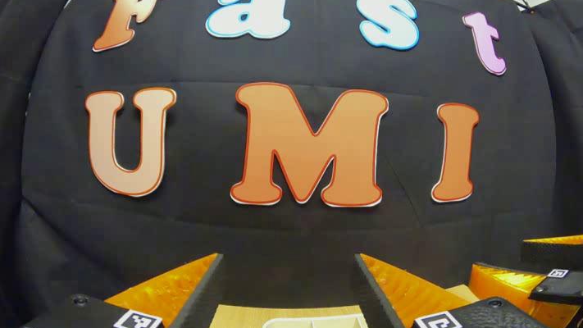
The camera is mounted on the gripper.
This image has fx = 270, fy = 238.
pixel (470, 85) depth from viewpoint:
25.5 inches.
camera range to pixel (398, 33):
24.3 inches.
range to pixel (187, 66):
22.9 inches.
